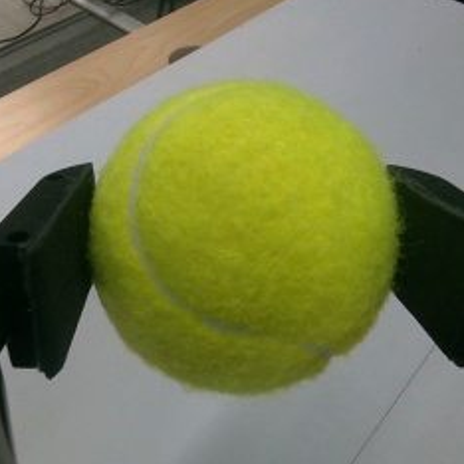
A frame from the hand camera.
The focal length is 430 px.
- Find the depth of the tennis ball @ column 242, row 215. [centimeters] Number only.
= 8.2
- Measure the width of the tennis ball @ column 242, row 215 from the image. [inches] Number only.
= 2.7
